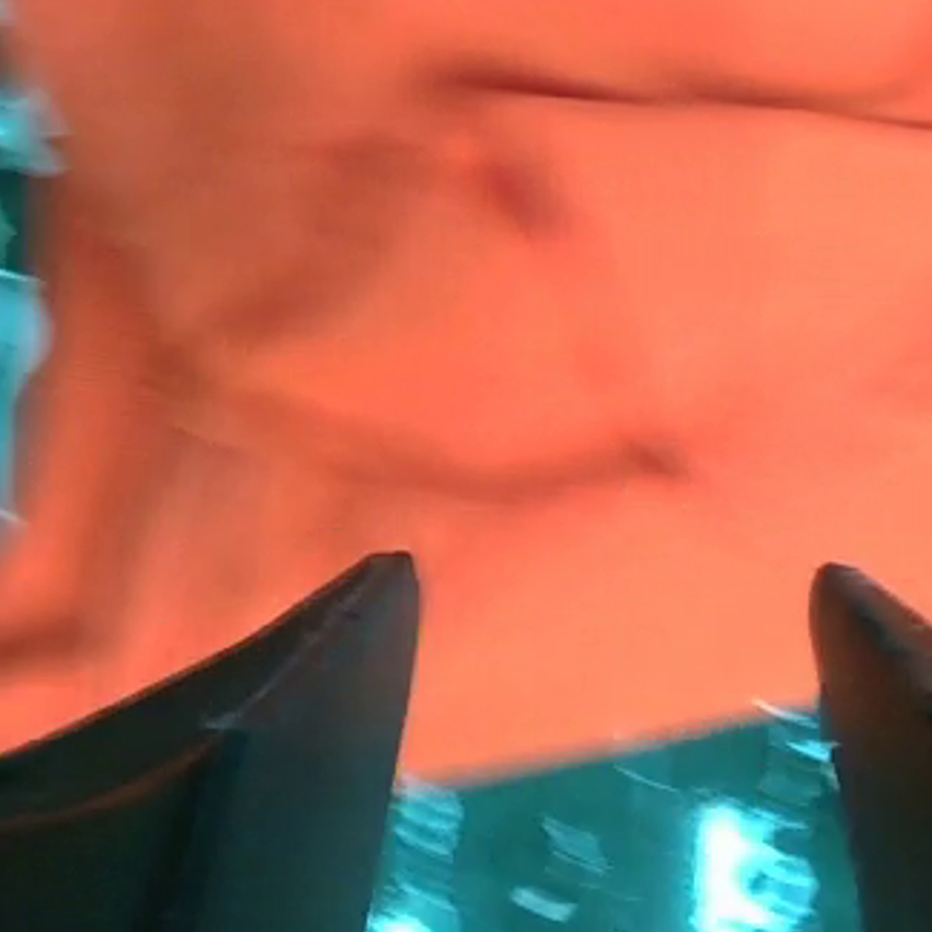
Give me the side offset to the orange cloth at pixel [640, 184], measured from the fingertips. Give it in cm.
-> 0.3cm to the right
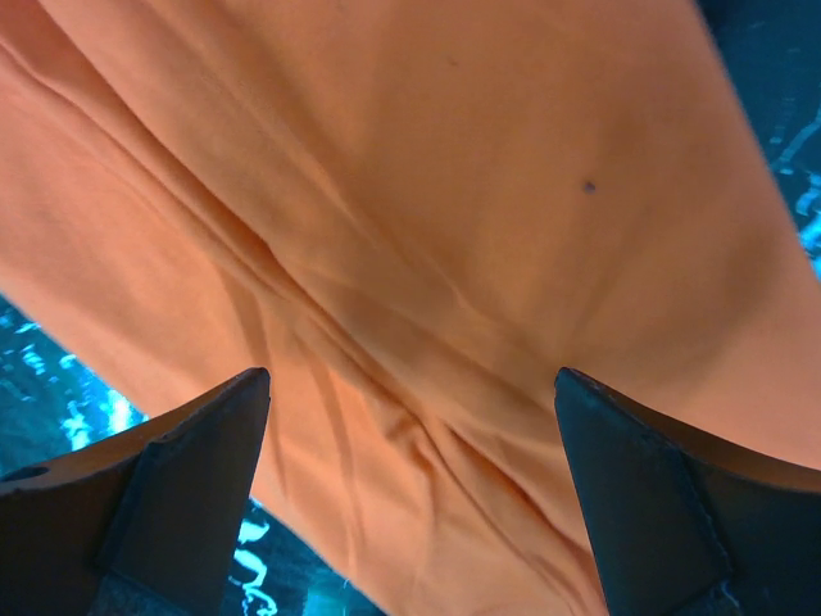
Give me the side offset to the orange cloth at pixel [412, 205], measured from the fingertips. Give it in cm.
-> 0.1cm to the right
